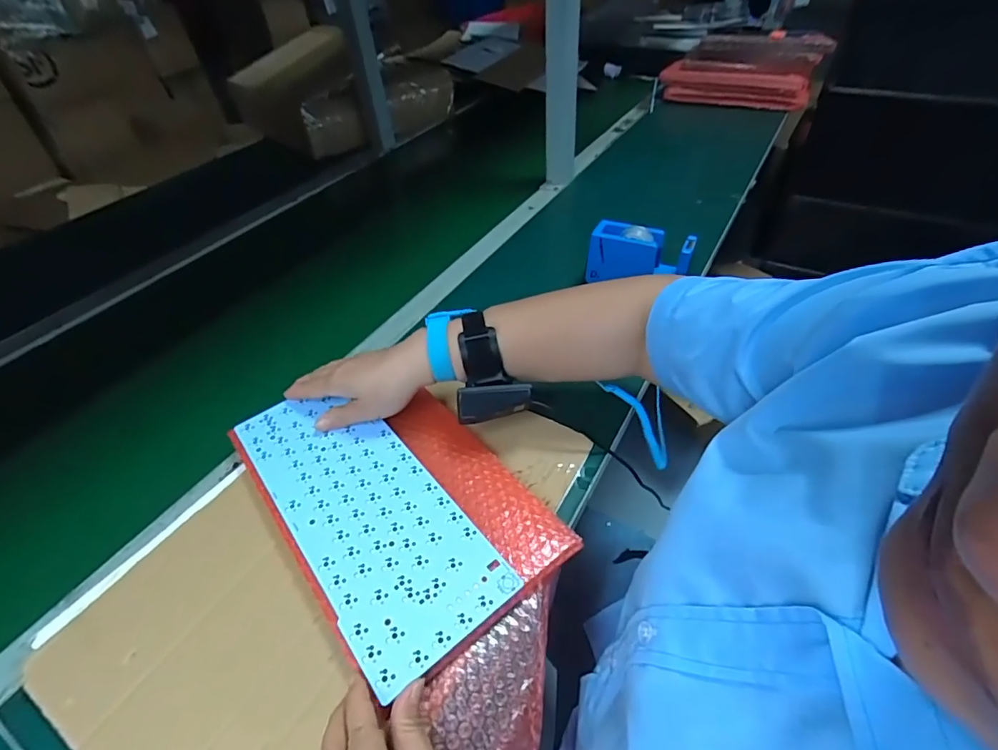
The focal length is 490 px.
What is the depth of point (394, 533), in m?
0.43
